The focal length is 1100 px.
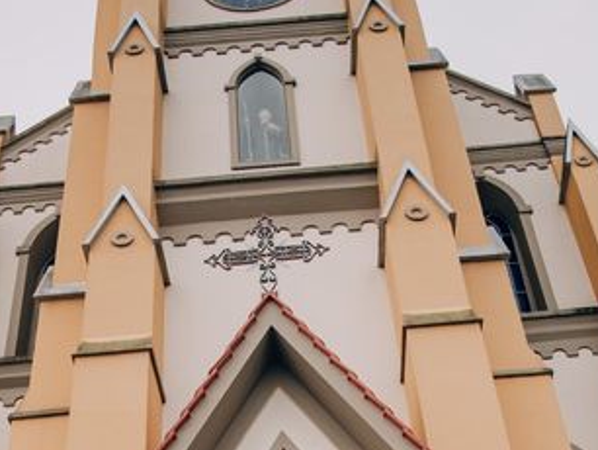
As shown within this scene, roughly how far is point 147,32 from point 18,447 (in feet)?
20.8

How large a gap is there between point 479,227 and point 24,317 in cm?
626

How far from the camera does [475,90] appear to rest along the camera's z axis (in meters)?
17.7

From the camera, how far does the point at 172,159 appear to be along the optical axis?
14.9m

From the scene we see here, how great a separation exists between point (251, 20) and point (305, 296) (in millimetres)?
5523

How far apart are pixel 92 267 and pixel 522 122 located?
7.71 meters

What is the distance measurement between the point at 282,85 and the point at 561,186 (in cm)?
427

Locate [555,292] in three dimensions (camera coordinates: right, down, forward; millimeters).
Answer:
(3433, 899, 14706)

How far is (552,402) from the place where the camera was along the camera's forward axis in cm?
1190

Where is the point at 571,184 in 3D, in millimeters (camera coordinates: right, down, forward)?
(3812, -562, 15356)

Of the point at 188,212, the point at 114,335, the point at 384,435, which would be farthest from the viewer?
the point at 188,212

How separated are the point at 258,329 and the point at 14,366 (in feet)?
23.6

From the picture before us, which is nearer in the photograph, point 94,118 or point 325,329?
point 325,329

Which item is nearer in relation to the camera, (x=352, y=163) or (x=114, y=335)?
(x=114, y=335)

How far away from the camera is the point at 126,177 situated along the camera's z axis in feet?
45.2

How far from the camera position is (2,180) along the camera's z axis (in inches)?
670

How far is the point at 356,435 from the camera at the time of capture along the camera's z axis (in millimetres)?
7505

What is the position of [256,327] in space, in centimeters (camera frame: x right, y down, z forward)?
(-30, 73, 786)

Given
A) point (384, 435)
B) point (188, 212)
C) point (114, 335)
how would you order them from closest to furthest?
point (384, 435) < point (114, 335) < point (188, 212)

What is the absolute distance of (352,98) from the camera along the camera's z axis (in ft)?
51.0

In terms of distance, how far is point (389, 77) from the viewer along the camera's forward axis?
1472 cm

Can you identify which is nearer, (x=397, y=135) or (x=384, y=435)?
(x=384, y=435)

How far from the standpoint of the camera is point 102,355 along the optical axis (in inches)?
457
